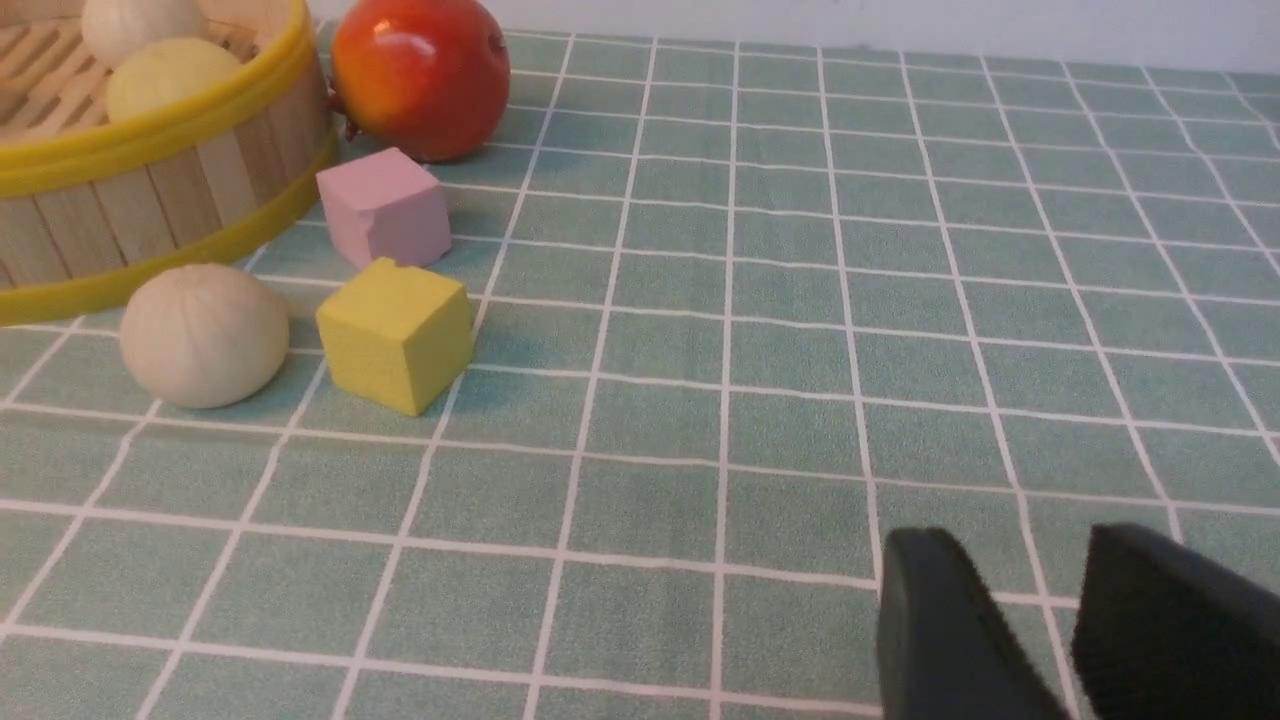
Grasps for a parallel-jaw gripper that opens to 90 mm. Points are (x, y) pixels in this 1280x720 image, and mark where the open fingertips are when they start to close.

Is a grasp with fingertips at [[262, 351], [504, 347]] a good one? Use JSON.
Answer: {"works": false, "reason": "blocked"}

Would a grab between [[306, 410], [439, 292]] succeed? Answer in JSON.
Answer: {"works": true}

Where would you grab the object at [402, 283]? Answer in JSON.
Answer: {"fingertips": [[355, 441], [483, 300]]}

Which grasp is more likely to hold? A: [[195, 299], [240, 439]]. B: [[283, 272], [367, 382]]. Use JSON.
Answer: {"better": "A", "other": "slips"}

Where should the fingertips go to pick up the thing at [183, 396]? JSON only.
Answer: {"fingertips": [[87, 391], [333, 323]]}

